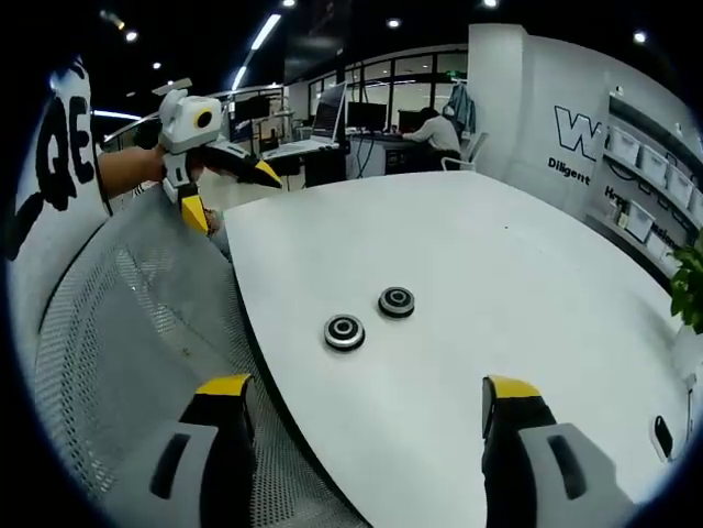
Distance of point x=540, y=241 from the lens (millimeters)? ~474 millimeters
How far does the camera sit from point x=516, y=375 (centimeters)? ~20.2 centimeters
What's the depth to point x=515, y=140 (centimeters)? ~166.9 centimeters
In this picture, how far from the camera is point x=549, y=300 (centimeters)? ~30.0 centimeters
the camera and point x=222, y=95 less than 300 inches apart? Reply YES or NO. YES
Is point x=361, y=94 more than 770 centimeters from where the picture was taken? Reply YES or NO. NO
